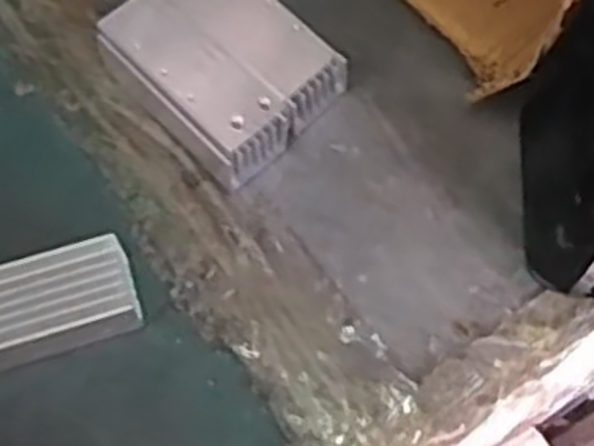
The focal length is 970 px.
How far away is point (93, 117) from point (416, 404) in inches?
8.81

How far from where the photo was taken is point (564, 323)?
0.470 m

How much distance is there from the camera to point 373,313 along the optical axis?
1.557ft

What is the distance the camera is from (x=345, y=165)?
50.4 centimetres

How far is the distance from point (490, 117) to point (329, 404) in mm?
173

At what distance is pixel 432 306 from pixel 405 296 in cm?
1.4

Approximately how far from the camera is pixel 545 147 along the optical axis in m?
0.501

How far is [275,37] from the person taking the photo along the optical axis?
0.484 meters

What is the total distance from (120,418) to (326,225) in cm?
13.6

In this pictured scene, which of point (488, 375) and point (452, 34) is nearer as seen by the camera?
point (488, 375)

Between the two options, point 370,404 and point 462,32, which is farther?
point 462,32

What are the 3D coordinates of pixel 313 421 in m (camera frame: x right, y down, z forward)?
(0.008, 0.093, 0.455)

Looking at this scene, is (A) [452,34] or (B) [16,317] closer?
(B) [16,317]

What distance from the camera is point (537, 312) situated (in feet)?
1.544

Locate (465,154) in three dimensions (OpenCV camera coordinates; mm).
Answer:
(88, -36, 503)

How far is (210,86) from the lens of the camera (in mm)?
478

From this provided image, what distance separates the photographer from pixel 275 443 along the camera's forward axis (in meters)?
0.452

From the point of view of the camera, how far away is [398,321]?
0.471 m

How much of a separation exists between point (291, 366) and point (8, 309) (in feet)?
0.433

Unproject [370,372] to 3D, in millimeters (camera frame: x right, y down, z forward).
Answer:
(35, 71, 462)

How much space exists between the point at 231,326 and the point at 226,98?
11.1 cm
